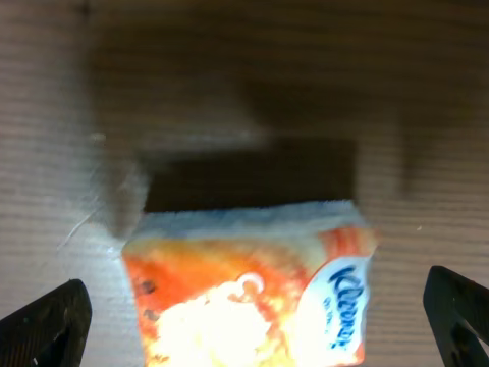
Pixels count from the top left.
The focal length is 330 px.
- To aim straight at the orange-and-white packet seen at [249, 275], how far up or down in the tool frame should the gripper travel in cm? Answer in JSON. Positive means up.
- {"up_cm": 0.8}
